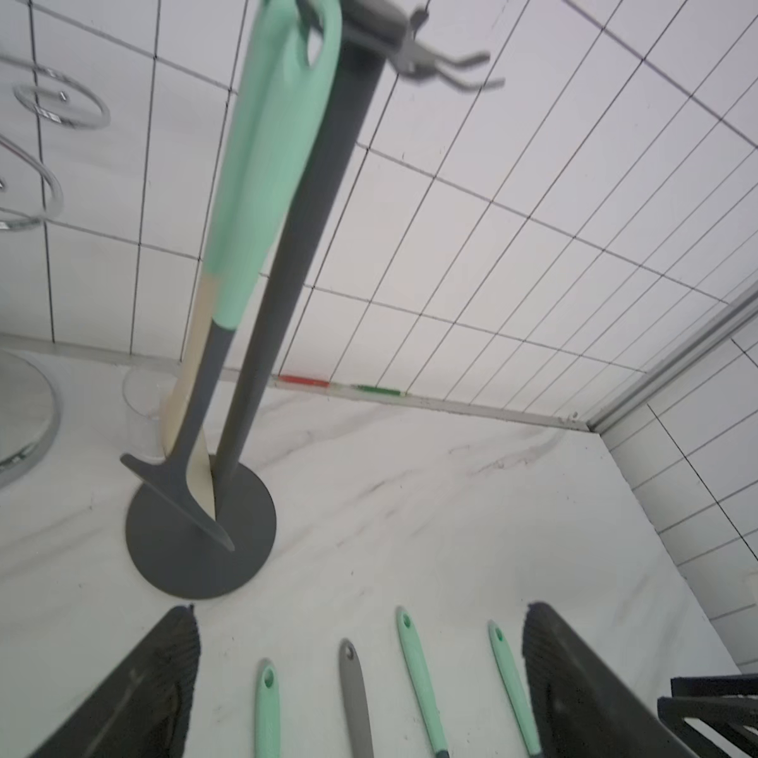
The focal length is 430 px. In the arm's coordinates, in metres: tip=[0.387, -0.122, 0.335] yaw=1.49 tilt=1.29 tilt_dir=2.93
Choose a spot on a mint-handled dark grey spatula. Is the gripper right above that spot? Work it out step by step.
Mint-handled dark grey spatula: pixel (258, 196)
Spot straight below the gripper: below the image
Offset right in the image ≈ -0.049 m
Offset up in the image ≈ 0.125 m
Image right, in the arm's axes = (cos(yaw), sin(yaw)) = (cos(1.49), sin(1.49)) = (0.081, 0.997)
Image up, in the arm's axes = (-sin(yaw), cos(yaw)) = (-0.997, 0.081)
Move = offset right × image right + offset up × image up = -0.049 × (0.081, 0.997) + 0.125 × (-0.997, 0.081) = (-0.129, -0.039) m
Goal = tip + move = (0.387, -0.122) + (-0.129, -0.039) = (0.258, -0.161) m
Length of the move = √((-0.129)² + (-0.039)²) = 0.135 m
Lined up (within 0.02 m)? 0.135 ≥ 0.02, so no
